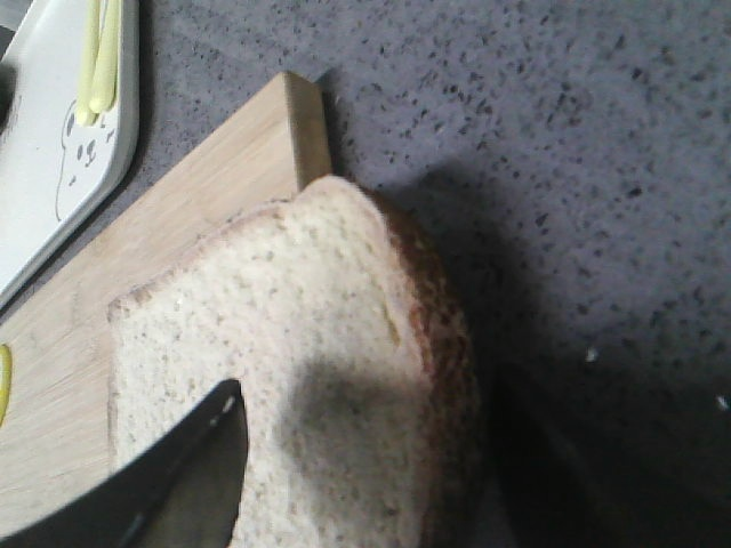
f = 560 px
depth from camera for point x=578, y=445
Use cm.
The camera is 8.2 centimetres from point x=578, y=445.
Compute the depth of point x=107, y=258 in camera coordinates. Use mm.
The depth is 266 millimetres.
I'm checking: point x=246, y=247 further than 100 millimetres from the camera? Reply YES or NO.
YES
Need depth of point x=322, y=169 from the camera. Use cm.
18.2 centimetres, roughly.
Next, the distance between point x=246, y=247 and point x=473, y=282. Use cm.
Roughly 6.2 centimetres.
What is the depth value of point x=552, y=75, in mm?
Close to 139 millimetres.
